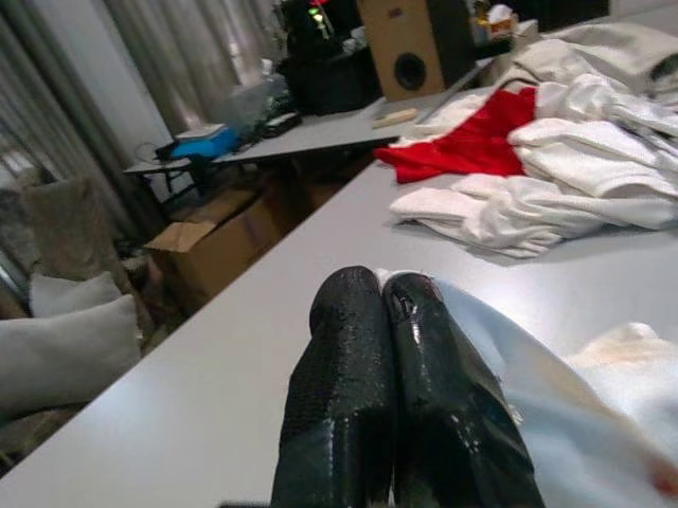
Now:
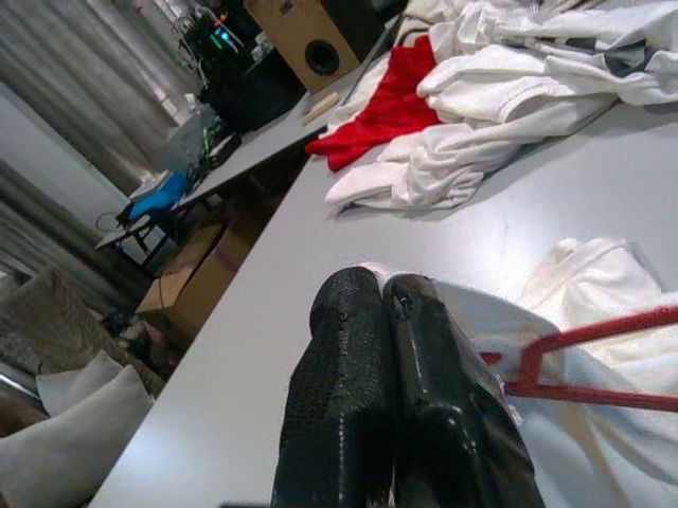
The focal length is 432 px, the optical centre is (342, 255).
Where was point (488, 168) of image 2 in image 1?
[567, 234]
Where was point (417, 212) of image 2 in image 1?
[482, 250]
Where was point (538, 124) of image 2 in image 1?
[630, 210]
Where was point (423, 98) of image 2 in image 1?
[512, 146]
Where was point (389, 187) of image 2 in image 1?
[461, 218]
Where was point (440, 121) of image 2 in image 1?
[524, 173]
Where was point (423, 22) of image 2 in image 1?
[530, 75]
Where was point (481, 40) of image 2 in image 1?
[591, 113]
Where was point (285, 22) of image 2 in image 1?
[387, 27]
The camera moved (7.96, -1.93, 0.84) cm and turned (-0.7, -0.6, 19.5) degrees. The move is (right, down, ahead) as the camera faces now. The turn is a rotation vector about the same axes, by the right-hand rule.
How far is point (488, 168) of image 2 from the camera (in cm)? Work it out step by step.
In image 1: (567, 234)
Lens distortion: small
Corrected for the turn = (567, 234) rotated by (0.7, 0.6, -19.5) degrees = (552, 153)
Parallax in x = 552 - 488 = 64 px
Pixels from centre = 552 - 342 = 210 px
Depth = (focal length × move right - pixels from centre × move ahead) / parallax = (432 × 7.96 - 210 × 0.84) / 64 = (3438.72 - 176.4) / 64 = 3262.32 / 64 = 51.0 cm
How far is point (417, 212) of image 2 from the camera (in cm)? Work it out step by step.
In image 1: (482, 250)
Lens distortion: small
Corrected for the turn = (482, 250) rotated by (0.7, 0.6, -19.5) degrees = (476, 197)
Parallax in x = 476 - 417 = 59 px
Pixels from centre = 476 - 342 = 134 px
Depth = (focal length × move right - pixels from centre × move ahead) / parallax = (432 × 7.96 - 134 × 0.84) / 59 = (3438.72 - 112.56) / 59 = 3326.16 / 59 = 56.4 cm
